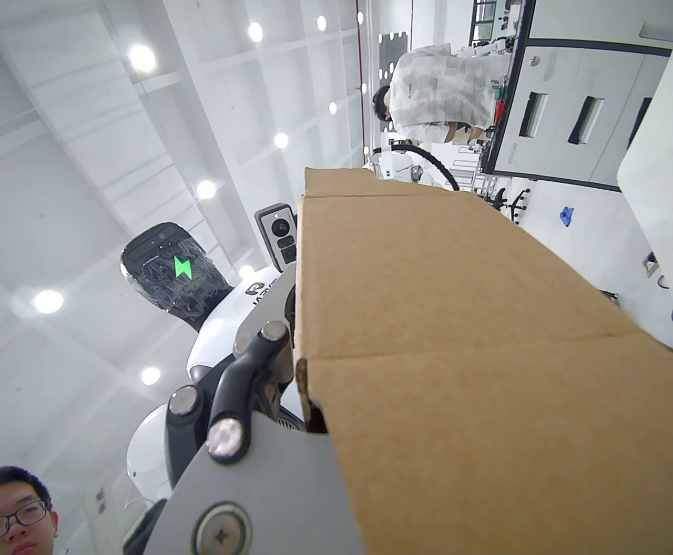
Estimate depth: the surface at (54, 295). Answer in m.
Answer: 3.199 metres
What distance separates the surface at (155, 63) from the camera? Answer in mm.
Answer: 3585 millimetres
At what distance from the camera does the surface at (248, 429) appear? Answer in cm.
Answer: 6.2 centimetres
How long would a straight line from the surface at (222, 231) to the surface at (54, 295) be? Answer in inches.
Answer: 96.6 inches
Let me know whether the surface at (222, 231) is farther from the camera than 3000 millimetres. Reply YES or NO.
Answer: YES
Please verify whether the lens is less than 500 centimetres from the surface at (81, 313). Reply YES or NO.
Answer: YES
